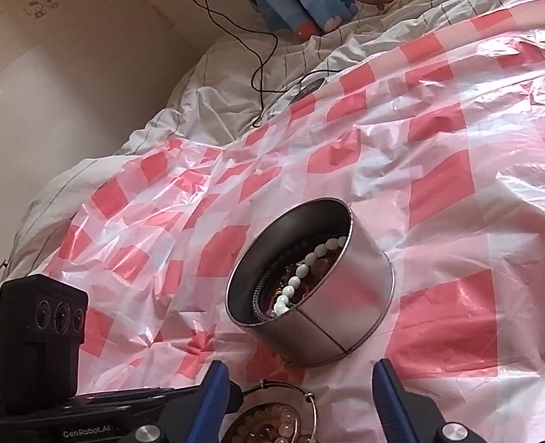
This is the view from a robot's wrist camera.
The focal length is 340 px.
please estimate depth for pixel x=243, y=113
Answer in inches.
about 31.3in
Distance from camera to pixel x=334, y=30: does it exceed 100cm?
no
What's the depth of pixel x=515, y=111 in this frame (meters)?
about 0.216m
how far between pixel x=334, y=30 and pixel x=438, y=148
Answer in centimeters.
about 63.9cm
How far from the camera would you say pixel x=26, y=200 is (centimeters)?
about 68.6cm
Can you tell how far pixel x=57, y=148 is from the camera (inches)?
about 30.3in
